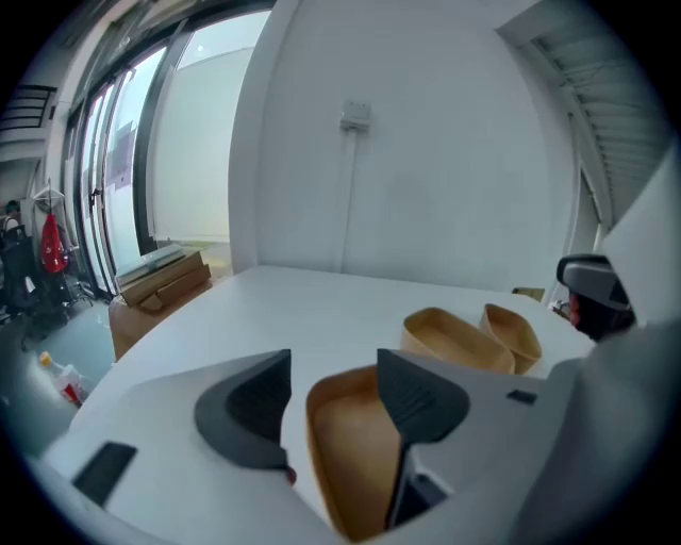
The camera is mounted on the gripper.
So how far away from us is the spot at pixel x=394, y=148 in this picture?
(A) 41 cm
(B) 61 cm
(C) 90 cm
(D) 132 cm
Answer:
(A)
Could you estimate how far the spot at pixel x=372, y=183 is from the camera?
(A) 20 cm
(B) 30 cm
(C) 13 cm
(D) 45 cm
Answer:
(D)
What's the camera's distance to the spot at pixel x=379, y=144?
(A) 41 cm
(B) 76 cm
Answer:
(A)
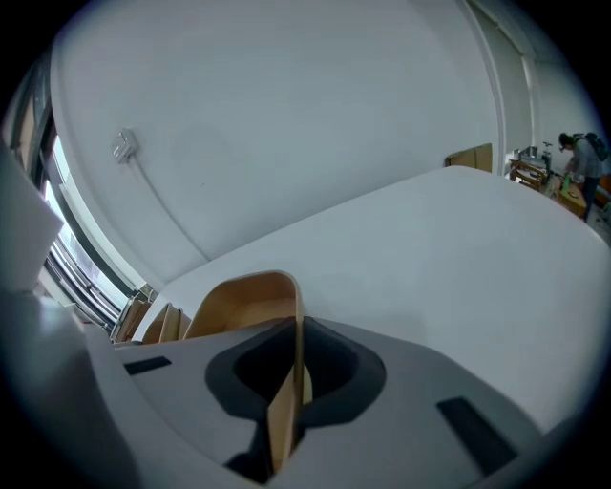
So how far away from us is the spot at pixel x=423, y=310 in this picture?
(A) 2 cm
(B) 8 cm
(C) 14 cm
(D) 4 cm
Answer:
(C)
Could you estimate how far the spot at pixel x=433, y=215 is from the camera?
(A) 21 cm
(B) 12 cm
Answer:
(A)
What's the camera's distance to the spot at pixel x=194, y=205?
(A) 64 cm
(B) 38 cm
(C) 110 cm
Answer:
(B)
